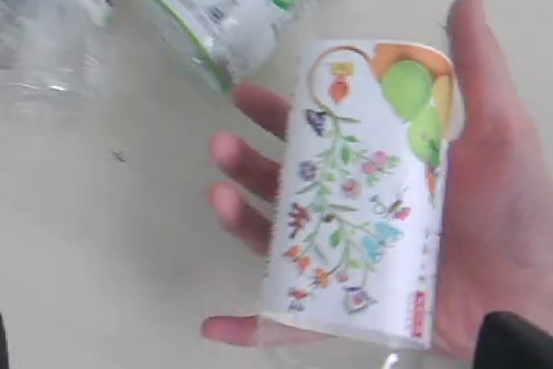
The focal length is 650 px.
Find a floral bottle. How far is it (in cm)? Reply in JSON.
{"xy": [355, 204], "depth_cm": 20.6}
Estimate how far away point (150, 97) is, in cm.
39.2
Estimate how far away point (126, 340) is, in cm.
36.0
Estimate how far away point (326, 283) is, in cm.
20.2
